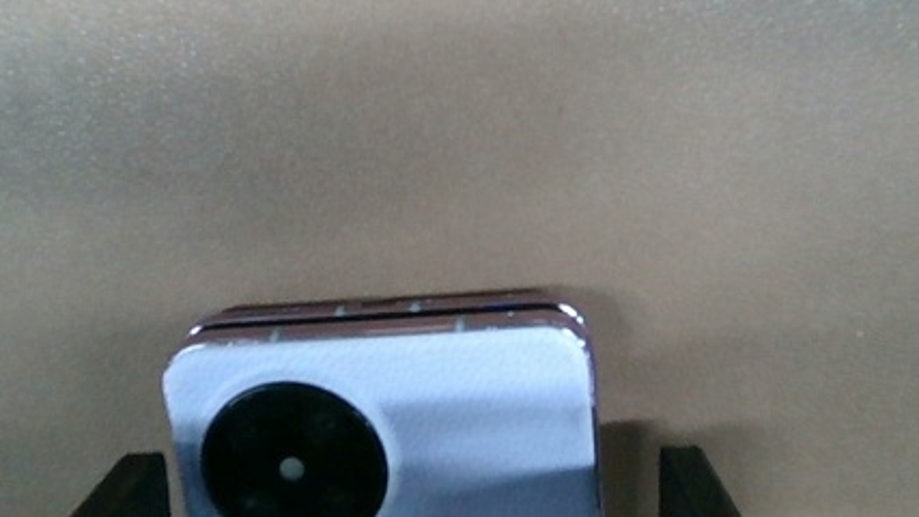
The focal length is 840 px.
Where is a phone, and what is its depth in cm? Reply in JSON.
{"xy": [390, 457], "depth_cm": 13.4}
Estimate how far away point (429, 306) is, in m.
0.144
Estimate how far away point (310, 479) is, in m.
0.134
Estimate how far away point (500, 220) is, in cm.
15.2
